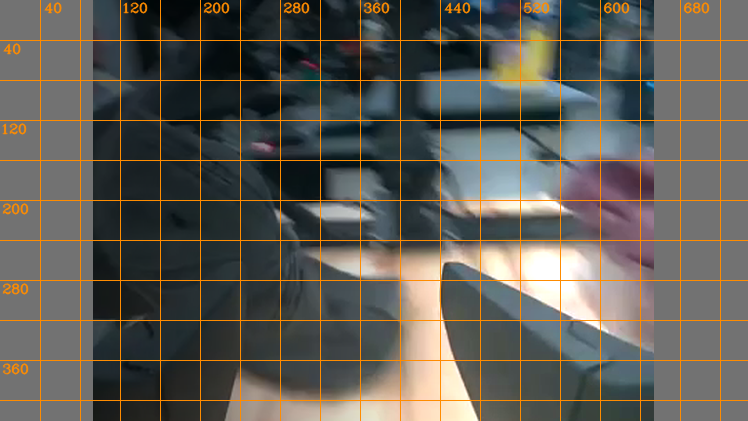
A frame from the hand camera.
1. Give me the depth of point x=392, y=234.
~69.7 cm
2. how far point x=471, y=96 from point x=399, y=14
~50.0 cm
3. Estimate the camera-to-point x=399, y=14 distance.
~59.3 cm
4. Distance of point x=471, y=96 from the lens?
~105.8 cm
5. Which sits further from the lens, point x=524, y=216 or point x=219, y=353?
point x=524, y=216
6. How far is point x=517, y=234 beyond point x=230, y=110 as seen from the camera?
~43.2 cm
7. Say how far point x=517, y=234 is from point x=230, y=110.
~53.6 cm
